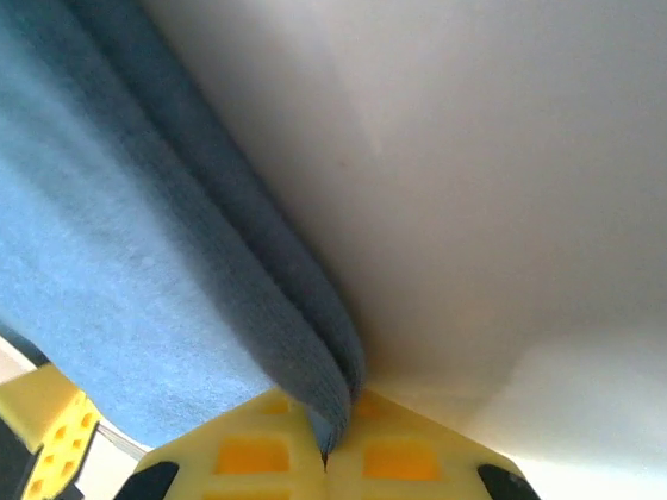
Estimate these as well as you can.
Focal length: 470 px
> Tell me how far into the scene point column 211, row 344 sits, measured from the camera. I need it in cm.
9.6 centimeters.
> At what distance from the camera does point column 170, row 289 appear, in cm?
9.1 centimeters.
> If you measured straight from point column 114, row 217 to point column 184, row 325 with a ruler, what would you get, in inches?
1.0 inches.
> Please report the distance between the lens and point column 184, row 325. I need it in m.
0.096 meters.
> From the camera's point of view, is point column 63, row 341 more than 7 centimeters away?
Yep.
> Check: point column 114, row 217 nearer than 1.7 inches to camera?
Nope.
